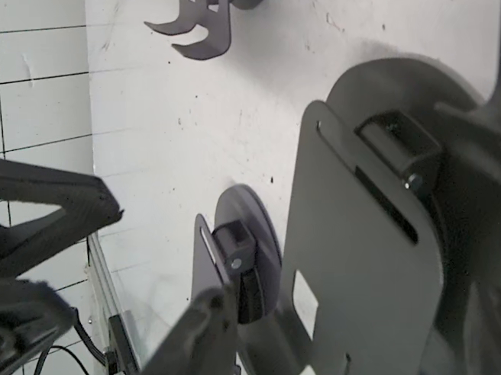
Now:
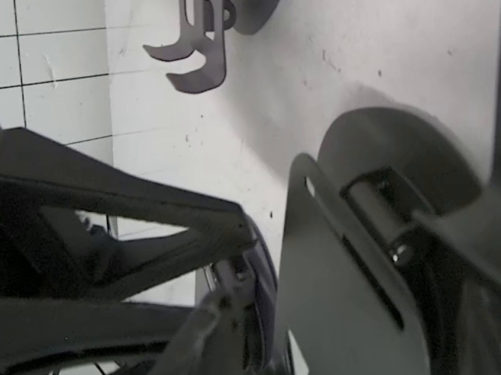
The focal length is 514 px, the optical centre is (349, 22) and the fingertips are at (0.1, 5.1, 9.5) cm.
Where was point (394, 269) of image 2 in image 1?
[407, 191]
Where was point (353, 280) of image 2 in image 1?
[367, 206]
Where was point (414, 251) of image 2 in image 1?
[423, 181]
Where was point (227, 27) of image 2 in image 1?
out of view
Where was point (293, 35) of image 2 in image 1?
[296, 4]
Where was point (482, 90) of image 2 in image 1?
[484, 28]
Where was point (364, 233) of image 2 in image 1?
[378, 161]
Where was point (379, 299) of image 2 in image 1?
[393, 220]
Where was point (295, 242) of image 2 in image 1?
[306, 186]
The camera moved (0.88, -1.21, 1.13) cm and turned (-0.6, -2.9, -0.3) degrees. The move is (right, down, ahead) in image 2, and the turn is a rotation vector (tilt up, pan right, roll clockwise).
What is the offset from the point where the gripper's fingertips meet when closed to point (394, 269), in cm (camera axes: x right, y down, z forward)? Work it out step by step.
Same point in image 1: (407, 191)
Lens distortion: small
With the camera's turn undone = (407, 191) rotated by (0.6, 2.9, 0.3) degrees = (432, 187)
Parallax in y = 187 - 269 = -82 px
Pixels from centre = 187 - 22 = 165 px
Depth = (focal length * move down - pixels from centre * move ahead) / parallax = (514 * (-1.21) - 165 * 1.13) / (-82) = (-621.94 - 186.45) / (-82) = -808.39 / (-82) = 9.9 cm
Right of the camera ~ 0.9 cm
Down from the camera ~ 4.4 cm
From the fingertips = (right, down, depth) - fingertips = (0.9, 4.4, 9.9) - (0.1, 5.1, 9.5) = (0.8, -0.7, 0.4) cm
Would closing now pinch that exact spot? maybe
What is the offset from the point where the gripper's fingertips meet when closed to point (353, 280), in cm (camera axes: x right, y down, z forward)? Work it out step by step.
Same point in image 1: (367, 206)
Lens distortion: small
With the camera's turn undone = (367, 206) rotated by (0.6, 2.9, 0.3) degrees = (392, 201)
Parallax in y = 201 - 280 = -79 px
Pixels from centre = 201 - 22 = 179 px
Depth = (focal length * move down - pixels from centre * move ahead) / parallax = (514 * (-1.21) - 179 * 1.13) / (-79) = (-621.94 - 202.27) / (-79) = -824.21 / (-79) = 10.4 cm
Right of the camera ~ 0.1 cm
Down from the camera ~ 4.9 cm
From the fingertips = (right, down, depth) - fingertips = (0.1, 4.9, 10.4) - (0.1, 5.1, 9.5) = (0.0, -0.2, 0.9) cm
Would closing now pinch that exact spot? maybe
